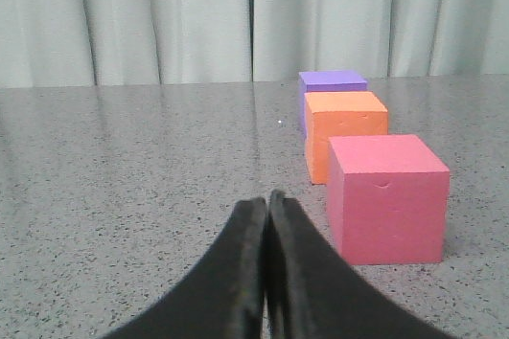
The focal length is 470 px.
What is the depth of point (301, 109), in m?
0.501
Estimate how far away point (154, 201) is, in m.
0.360
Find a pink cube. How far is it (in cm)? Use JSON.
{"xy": [387, 183], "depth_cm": 26.2}
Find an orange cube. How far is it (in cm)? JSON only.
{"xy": [335, 113], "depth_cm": 36.4}
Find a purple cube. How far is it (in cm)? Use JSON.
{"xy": [313, 80], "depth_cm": 47.3}
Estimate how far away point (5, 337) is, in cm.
23.1
